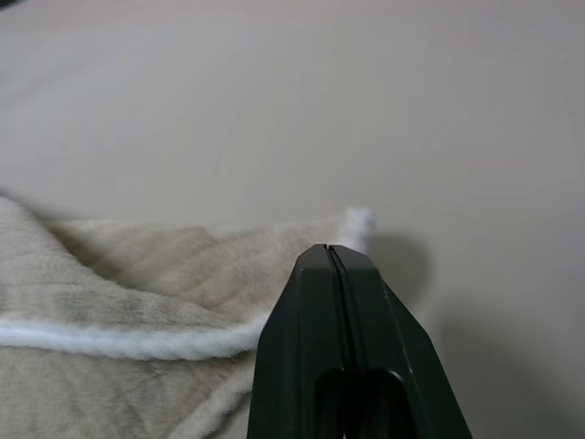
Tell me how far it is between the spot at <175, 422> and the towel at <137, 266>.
2.5 in
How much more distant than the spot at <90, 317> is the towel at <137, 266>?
0.8 in
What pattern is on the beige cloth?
Faint quilted diagonal lines
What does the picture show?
A dark gripper is over a folded beige cloth with white edging on a plain, pale surface.
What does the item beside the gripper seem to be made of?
It seems to be made of soft, fuzzy fabric.
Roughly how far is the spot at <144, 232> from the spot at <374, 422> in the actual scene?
5.2 in
